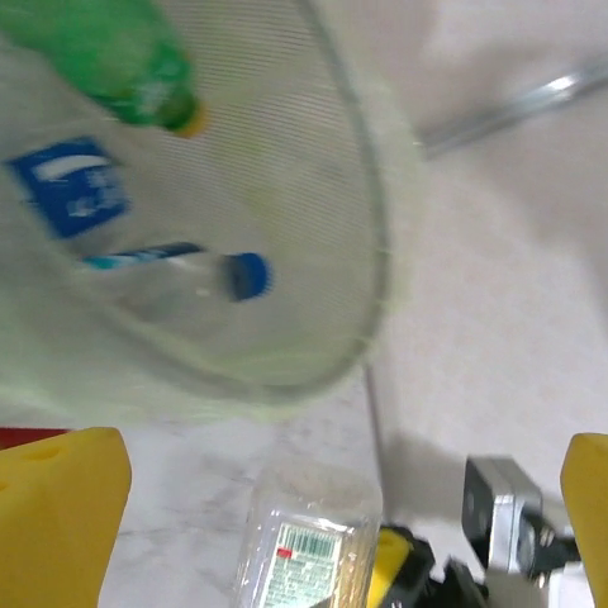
What's the planar correction from the current tool axis to the green bottle? In millimetres, please. Return JSON. Use signs: + is right and down.
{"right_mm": -108, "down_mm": -62}

What's the planar correction from the current tool axis to the blue label located at 70,177? In millimetres, please. Return JSON. Count right and down as positive.
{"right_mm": -144, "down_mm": -3}

In the direction the fingers point, how far is the green bottle ahead of the jaws? In millimetres, please. Return JSON.
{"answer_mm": 187}

Give the depth of the blue label located at 70,177 relative to the camera. In millimetres, please. Return JSON.
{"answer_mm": 254}

